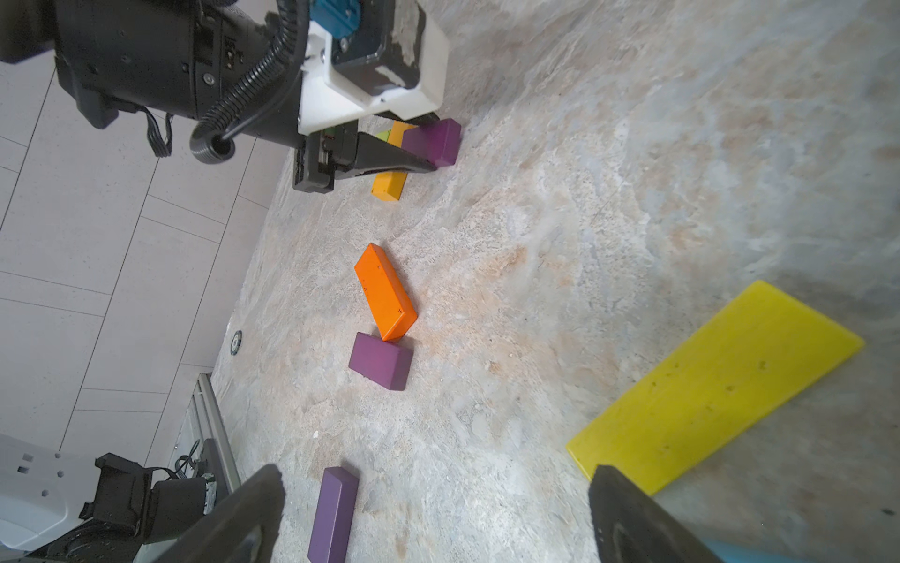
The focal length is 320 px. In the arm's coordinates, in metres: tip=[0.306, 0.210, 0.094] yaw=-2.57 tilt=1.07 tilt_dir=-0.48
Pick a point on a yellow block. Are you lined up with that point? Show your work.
Yellow block: pixel (770, 345)
Spot straight below the gripper: (554, 466)
Error right in the image ≈ 0.085 m
Error up in the image ≈ 0.037 m
Image right, in the arm's axes = (cos(yaw), sin(yaw)) = (cos(-2.57), sin(-2.57)) = (-0.841, -0.541)
Image up, in the arm's axes = (-sin(yaw), cos(yaw)) = (0.541, -0.841)
Move = error right × image right + error up × image up = 0.085 × (-0.841, -0.541) + 0.037 × (0.541, -0.841) = (-0.051, -0.077) m
New position = tip + move = (0.306, 0.210) + (-0.051, -0.077) = (0.255, 0.133) m
Distance to move = √((-0.051)² + (-0.077)²) = 0.092 m
Lined up (within 0.02 m)? 0.092 ≥ 0.02, so no
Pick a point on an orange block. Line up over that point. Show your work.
Orange block: pixel (395, 315)
Spot straight below the gripper: (554, 466)
Error right in the image ≈ -0.104 m
Error up in the image ≈ 0.092 m
Image right, in the arm's axes = (cos(yaw), sin(yaw)) = (cos(-2.57), sin(-2.57)) = (-0.841, -0.541)
Image up, in the arm's axes = (-sin(yaw), cos(yaw)) = (0.541, -0.841)
Move = error right × image right + error up × image up = -0.104 × (-0.841, -0.541) + 0.092 × (0.541, -0.841) = (0.137, -0.021) m
New position = tip + move = (0.306, 0.210) + (0.137, -0.021) = (0.443, 0.189) m
Distance to move = √(0.137² + (-0.021)²) = 0.139 m
Already lined up (within 0.02 m)? 0.139 ≥ 0.02, so no
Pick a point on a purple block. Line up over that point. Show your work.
Purple block: pixel (329, 540)
Spot straight below the gripper: (554, 466)
Error right in the image ≈ -0.171 m
Error up in the image ≈ -0.053 m
Image right, in the arm's axes = (cos(yaw), sin(yaw)) = (cos(-2.57), sin(-2.57)) = (-0.841, -0.541)
Image up, in the arm's axes = (-sin(yaw), cos(yaw)) = (0.541, -0.841)
Move = error right × image right + error up × image up = -0.171 × (-0.841, -0.541) + (-0.053) × (0.541, -0.841) = (0.115, 0.137) m
New position = tip + move = (0.306, 0.210) + (0.115, 0.137) = (0.421, 0.347) m
Distance to move = √(0.115² + 0.137²) = 0.179 m
Already lined up (within 0.02 m)? 0.179 ≥ 0.02, so no
